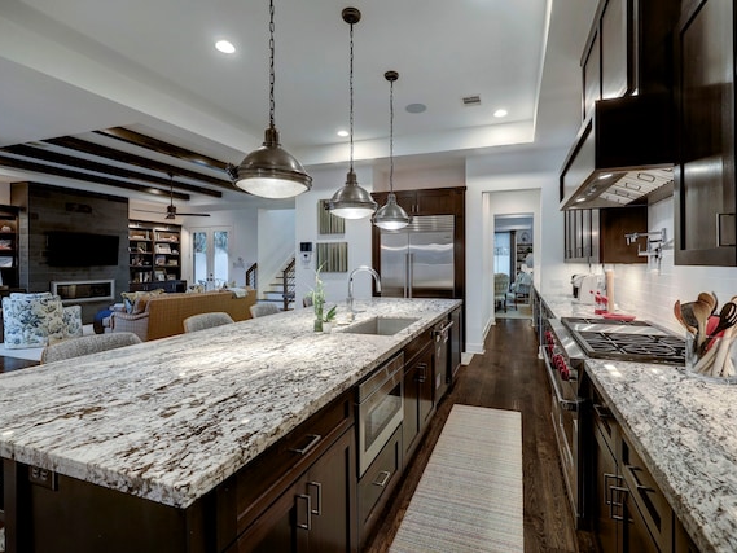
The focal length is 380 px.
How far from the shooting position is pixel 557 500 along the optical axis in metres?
2.11

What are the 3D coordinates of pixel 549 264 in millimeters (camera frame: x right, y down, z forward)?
(2514, -161, 5256)

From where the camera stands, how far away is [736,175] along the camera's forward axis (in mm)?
1022

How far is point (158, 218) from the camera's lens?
38.8 ft

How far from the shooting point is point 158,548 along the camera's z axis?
0.83 meters

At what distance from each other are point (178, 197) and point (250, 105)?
6.75 meters

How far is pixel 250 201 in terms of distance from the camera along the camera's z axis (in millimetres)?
10144

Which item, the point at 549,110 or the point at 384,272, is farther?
the point at 384,272

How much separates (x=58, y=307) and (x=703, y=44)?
7997 millimetres

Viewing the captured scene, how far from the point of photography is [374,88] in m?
3.94

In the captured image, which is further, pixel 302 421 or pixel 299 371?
pixel 299 371

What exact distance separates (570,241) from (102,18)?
15.9 ft

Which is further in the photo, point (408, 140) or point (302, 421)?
point (408, 140)

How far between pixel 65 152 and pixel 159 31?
4.54 meters

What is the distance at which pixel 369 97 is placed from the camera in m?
4.16

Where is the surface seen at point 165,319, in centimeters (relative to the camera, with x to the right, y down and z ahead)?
(-291, 61, 558)

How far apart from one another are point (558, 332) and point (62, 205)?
986 cm

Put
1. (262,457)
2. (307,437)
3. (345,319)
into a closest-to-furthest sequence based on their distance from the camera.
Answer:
(262,457) → (307,437) → (345,319)

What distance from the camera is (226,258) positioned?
12129mm

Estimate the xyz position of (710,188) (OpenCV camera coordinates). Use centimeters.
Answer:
(105, -27, 116)

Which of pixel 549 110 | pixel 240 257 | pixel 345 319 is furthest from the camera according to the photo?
pixel 240 257

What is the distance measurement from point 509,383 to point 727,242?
337 cm

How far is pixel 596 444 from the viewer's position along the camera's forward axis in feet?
5.19
